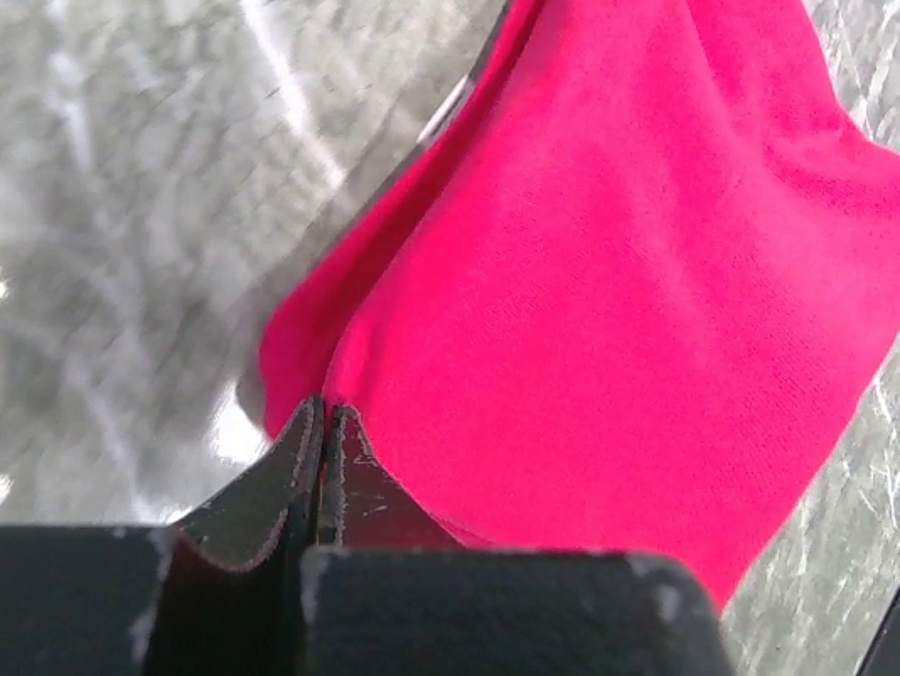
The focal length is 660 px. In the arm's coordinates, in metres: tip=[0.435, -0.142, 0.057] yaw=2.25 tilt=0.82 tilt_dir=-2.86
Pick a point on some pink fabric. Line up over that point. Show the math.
Pink fabric: pixel (605, 329)
Going straight down, the gripper lands at: (284, 386)
Gap right in the image ≈ 0.103 m
Gap up in the image ≈ 0.015 m
Image right, in the arm's axes = (cos(yaw), sin(yaw)) = (cos(2.25), sin(2.25)) = (-0.628, 0.778)
Image up, in the arm's axes = (-sin(yaw), cos(yaw)) = (-0.778, -0.628)
Move = gap right · image right + gap up · image up = 0.103 · (-0.628, 0.778) + 0.015 · (-0.778, -0.628) = (-0.076, 0.071) m
New position = tip + move = (0.435, -0.142) + (-0.076, 0.071) = (0.359, -0.071) m
Length of the move = √((-0.076)² + 0.071²) = 0.104 m
Lined up already (within 0.02 m)? 0.104 ≥ 0.02, so no
